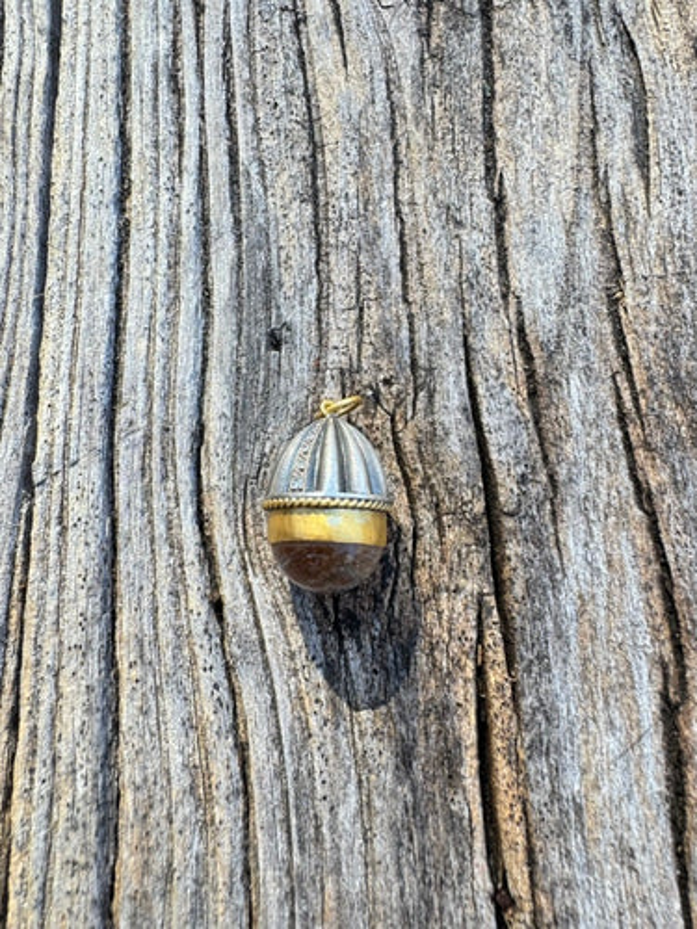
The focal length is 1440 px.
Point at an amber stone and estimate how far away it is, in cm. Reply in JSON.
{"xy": [328, 563], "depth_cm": 18.1}
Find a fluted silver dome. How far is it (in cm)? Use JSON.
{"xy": [328, 469], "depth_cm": 18.3}
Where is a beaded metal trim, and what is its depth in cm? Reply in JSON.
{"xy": [326, 502], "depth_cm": 18.2}
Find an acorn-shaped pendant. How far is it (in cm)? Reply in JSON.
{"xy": [328, 504], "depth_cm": 18.2}
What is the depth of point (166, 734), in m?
0.186
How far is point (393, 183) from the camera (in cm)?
20.3
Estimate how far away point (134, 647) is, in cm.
18.9
